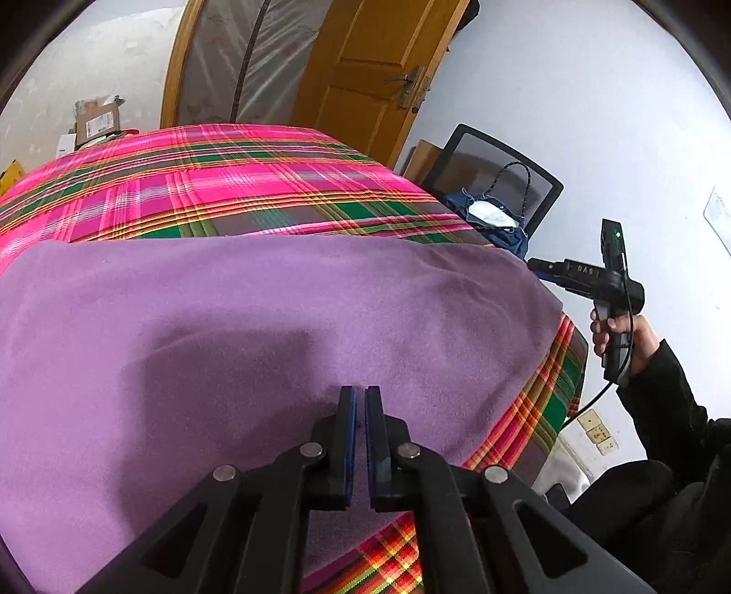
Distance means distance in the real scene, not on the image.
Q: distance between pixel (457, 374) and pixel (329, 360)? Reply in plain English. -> The distance from pixel (457, 374) to pixel (329, 360) is 8.1 cm.
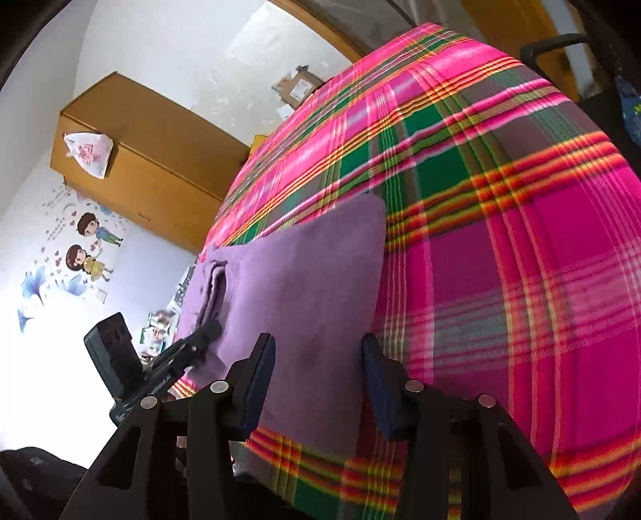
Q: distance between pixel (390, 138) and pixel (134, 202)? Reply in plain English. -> The distance from pixel (390, 138) to pixel (134, 202) is 164.5 cm.
